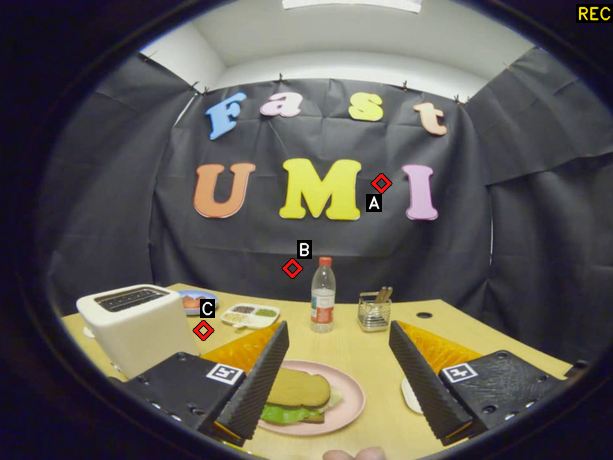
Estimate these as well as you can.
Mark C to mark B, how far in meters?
approximately 0.507 m
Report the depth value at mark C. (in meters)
approximately 0.435 m
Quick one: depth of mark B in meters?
approximately 0.873 m
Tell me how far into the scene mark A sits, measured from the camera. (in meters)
approximately 0.876 m
